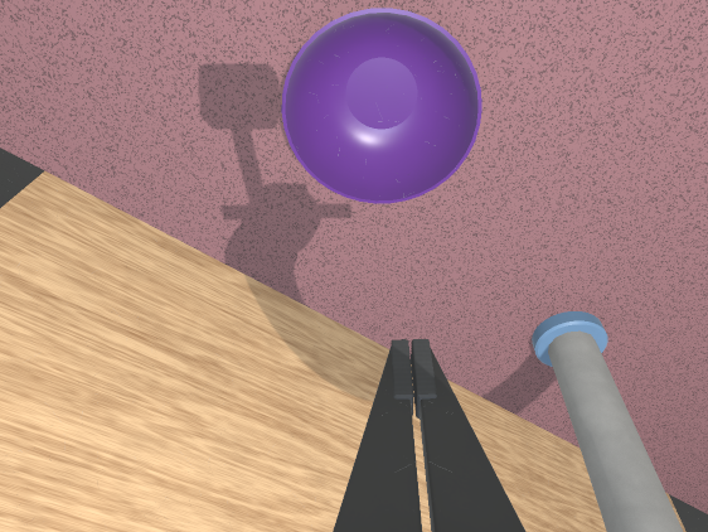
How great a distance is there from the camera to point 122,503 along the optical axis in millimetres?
569

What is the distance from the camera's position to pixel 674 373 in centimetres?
65.7

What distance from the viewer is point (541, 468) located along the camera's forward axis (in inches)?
43.08

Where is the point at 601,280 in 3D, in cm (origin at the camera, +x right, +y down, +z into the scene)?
(29.5, 1.7, 55.9)

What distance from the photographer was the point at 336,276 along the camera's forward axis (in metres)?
0.577

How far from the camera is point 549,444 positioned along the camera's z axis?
1179mm

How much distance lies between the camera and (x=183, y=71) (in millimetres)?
433

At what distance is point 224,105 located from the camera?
17.75 inches

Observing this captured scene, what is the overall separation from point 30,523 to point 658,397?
31.77 inches

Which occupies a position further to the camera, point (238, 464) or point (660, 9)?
point (238, 464)

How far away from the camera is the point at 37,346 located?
62.5cm

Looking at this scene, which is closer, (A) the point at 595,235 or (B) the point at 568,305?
(A) the point at 595,235

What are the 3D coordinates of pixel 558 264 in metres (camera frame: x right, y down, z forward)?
(0.238, -0.002, 0.547)

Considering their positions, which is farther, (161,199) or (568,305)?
(568,305)

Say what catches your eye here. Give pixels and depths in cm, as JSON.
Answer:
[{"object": "bowl", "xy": [382, 105], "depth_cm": 43.8}]

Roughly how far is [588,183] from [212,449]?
0.585 m

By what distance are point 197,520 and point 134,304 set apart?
0.326 metres

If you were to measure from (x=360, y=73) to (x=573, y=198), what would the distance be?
10.07 inches
